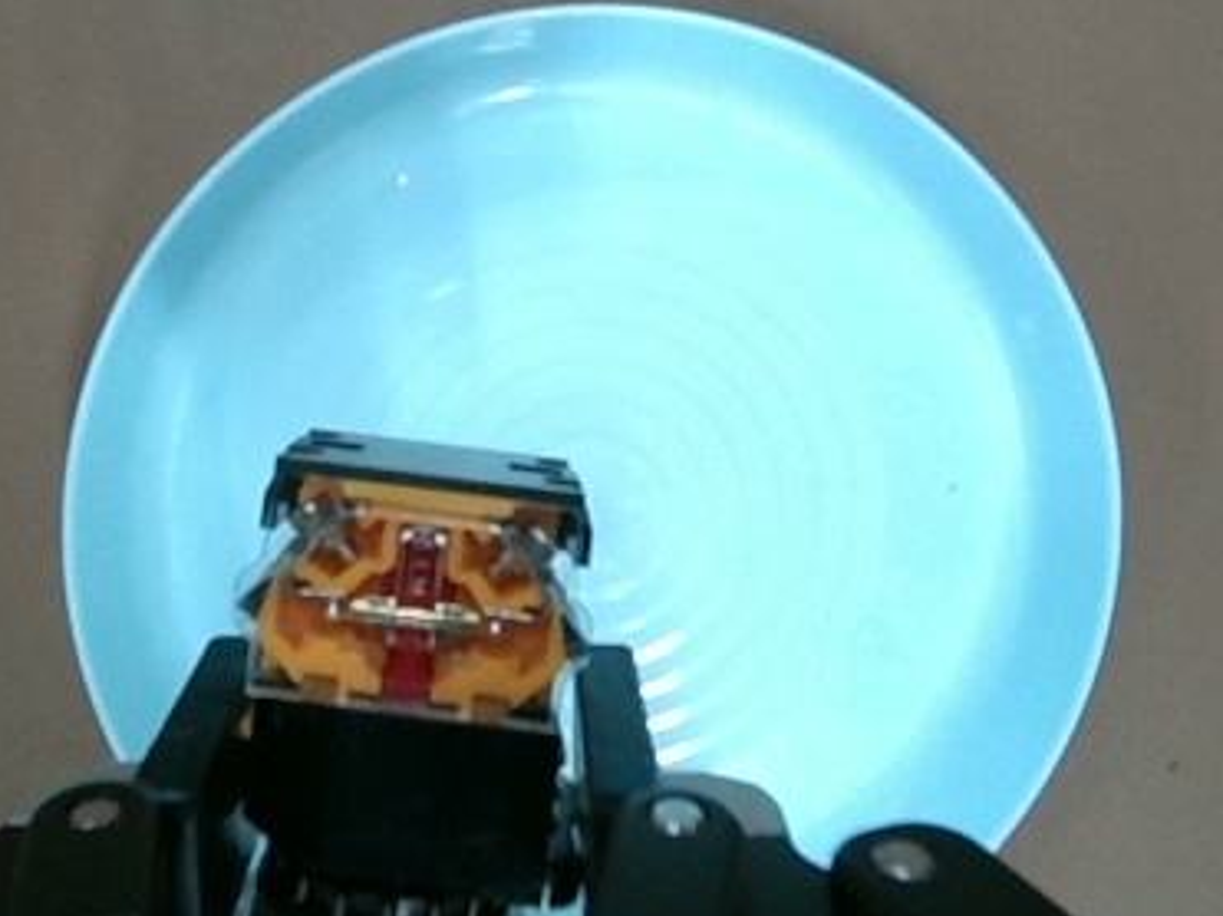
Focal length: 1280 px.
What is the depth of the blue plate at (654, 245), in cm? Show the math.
Real span: about 17.8 cm
Edges: (104, 339), (1115, 488)
Apparent span = sqrt((1115 - 104)^2 + (488 - 339)^2) = 1022 px
Depth = focal length * real span / apparent span = 1280 * 17.8 / 1022 = 22.3 cm
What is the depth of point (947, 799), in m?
0.236
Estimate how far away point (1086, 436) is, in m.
0.225
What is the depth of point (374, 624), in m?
0.135
